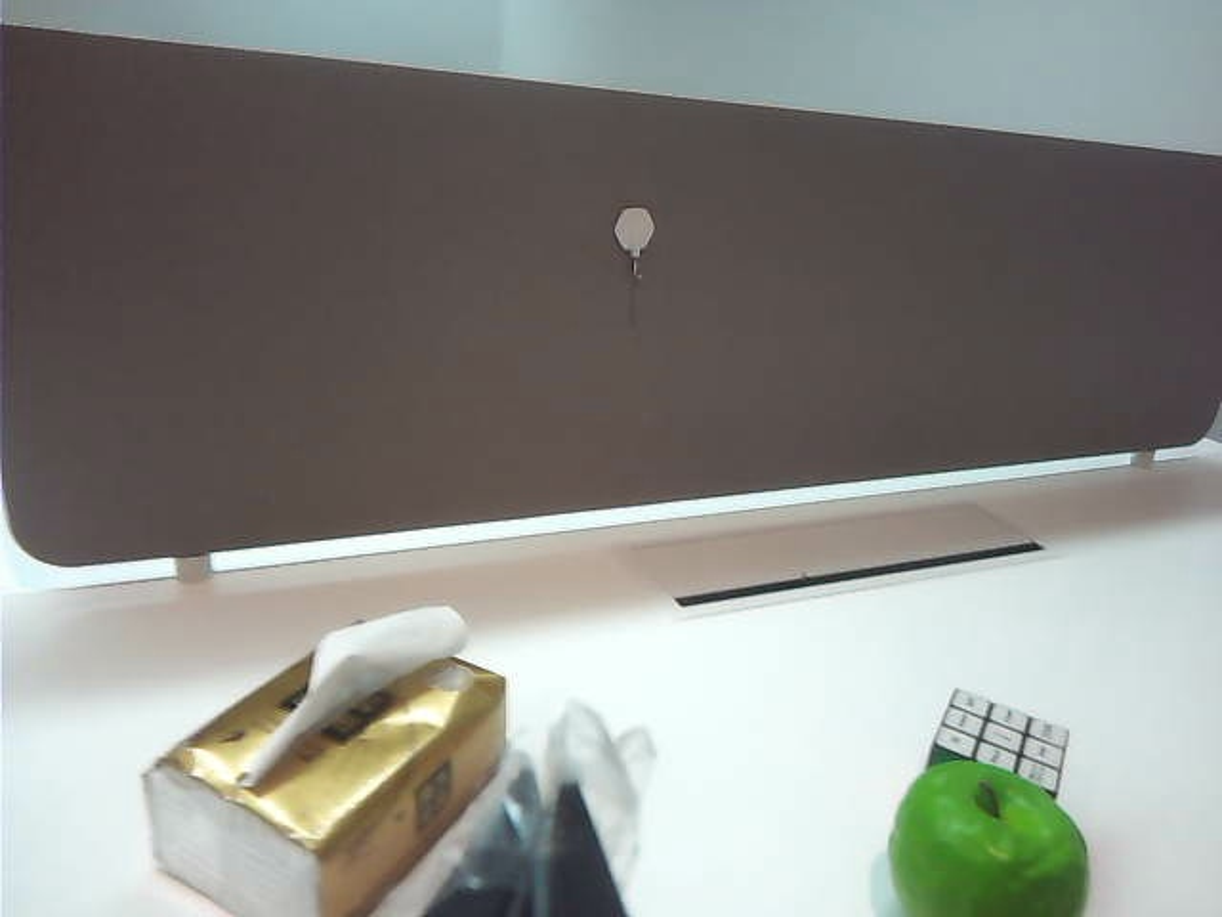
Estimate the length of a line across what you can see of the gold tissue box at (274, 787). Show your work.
Actual span ≈ 14.6 cm
Edge pixels: (146, 787), (480, 787)
Apparent span = 480 - 146 = 334 px
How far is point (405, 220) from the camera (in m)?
0.563
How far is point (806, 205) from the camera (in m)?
0.685
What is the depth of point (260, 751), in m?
0.355
